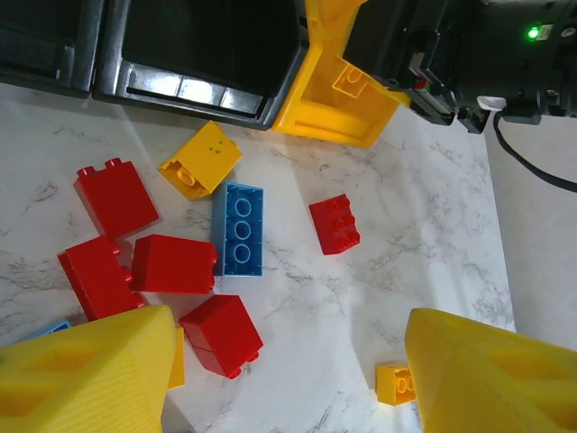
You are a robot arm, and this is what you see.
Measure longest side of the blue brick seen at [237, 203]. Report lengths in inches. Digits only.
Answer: 2.5
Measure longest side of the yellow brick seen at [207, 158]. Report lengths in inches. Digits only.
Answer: 1.9
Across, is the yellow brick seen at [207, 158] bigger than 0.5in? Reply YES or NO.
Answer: YES.
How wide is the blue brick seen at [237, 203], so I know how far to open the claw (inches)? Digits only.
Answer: 1.4
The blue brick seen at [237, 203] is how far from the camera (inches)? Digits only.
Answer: 9.9
